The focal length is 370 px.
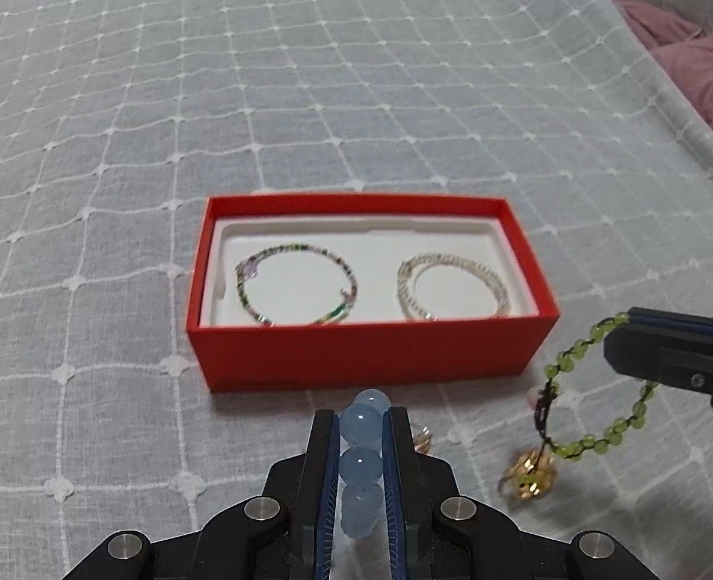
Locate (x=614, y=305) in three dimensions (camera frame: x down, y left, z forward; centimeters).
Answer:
(1.0, -18.7, 28.1)

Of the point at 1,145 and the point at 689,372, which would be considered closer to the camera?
the point at 689,372

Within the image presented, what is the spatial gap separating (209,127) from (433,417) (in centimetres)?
33.3

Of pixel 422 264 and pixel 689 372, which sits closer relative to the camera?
pixel 689 372

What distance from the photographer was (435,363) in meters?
0.220

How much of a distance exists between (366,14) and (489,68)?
0.221m

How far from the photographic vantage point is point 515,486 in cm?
19.0

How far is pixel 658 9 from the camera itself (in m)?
0.743

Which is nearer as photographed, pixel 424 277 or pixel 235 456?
pixel 235 456

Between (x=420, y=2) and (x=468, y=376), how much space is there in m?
0.666

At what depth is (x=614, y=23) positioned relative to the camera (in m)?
0.524

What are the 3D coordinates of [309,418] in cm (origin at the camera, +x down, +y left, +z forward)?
(6.5, 2.4, 21.7)

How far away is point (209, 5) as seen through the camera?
0.596 meters

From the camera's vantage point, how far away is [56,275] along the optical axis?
0.257 metres

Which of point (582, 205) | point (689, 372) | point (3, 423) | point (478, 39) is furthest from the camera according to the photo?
point (478, 39)

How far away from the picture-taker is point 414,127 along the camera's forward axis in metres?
0.419

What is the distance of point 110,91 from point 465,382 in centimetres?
52.8

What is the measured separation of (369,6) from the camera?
617 millimetres

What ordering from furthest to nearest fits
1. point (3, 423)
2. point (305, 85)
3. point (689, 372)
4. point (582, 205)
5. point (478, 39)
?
1. point (478, 39)
2. point (305, 85)
3. point (582, 205)
4. point (3, 423)
5. point (689, 372)

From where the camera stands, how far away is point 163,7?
23.24 inches

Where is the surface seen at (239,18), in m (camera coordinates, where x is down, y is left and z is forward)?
(-0.434, 0.187, 0.589)

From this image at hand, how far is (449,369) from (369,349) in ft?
0.171

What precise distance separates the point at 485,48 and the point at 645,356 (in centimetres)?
63.4
